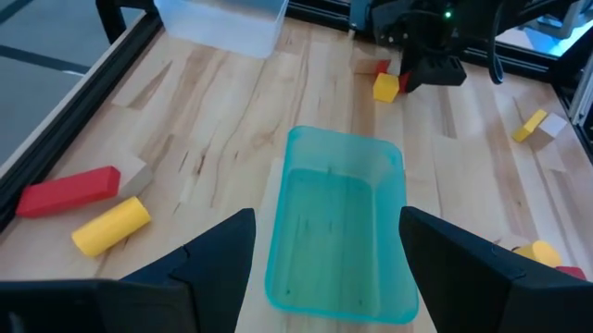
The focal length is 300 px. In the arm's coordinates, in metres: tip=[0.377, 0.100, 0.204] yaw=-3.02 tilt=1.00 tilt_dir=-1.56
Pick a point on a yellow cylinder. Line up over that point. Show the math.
Yellow cylinder: at (122, 220)
Going straight down, the gripper lands at: (273, 323)
Error right in the image: about -0.149 m
Error up in the image: about 0.077 m
Image right, in the arm's axes = (cos(yaw), sin(yaw)) = (cos(-3.02), sin(-3.02)) = (-0.993, -0.121)
Image up, in the arm's axes = (-sin(yaw), cos(yaw)) = (0.121, -0.993)
Move = error right * image right + error up * image up = -0.149 * (-0.993, -0.121) + 0.077 * (0.121, -0.993) = (0.157, -0.058) m
Target = tip + move = (0.377, 0.100) + (0.157, -0.058) = (0.534, 0.042) m
Distance to move = sqrt(0.157^2 + (-0.058)^2) = 0.167 m
Lined up to begin with (within 0.02 m)? 0.167 >= 0.02, so no
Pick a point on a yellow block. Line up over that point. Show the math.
Yellow block: at (385, 87)
Going straight down, the gripper lands at: (273, 323)
Error right in the image: about 0.151 m
Error up in the image: about 0.326 m
Image right, in the arm's axes = (cos(yaw), sin(yaw)) = (cos(-3.02), sin(-3.02)) = (-0.993, -0.121)
Image up, in the arm's axes = (-sin(yaw), cos(yaw)) = (0.121, -0.993)
Move = error right * image right + error up * image up = 0.151 * (-0.993, -0.121) + 0.326 * (0.121, -0.993) = (-0.110, -0.342) m
Target = tip + move = (0.377, 0.100) + (-0.110, -0.342) = (0.267, -0.242) m
Distance to move = sqrt((-0.110)^2 + (-0.342)^2) = 0.359 m
Lined up to begin with (within 0.02 m)? 0.359 >= 0.02, so no
